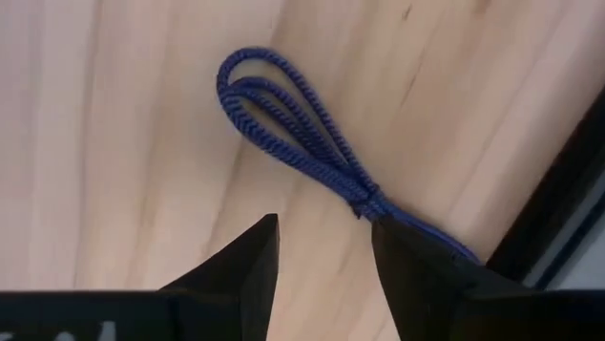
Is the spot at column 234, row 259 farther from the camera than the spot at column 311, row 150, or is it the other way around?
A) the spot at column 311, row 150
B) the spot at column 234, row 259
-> A
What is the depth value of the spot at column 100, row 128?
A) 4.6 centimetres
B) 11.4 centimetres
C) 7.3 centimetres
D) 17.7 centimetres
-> B
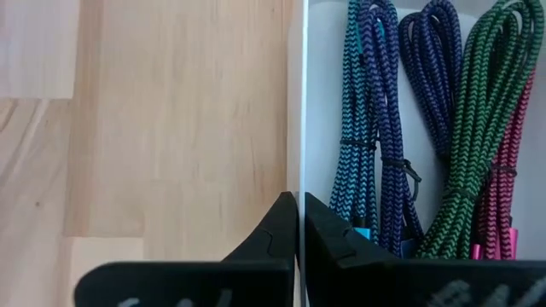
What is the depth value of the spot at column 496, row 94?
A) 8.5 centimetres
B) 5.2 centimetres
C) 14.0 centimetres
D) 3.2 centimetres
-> C
